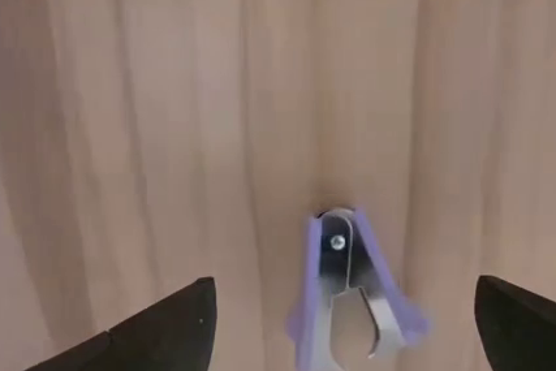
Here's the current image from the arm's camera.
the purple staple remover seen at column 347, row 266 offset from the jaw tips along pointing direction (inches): 1.2
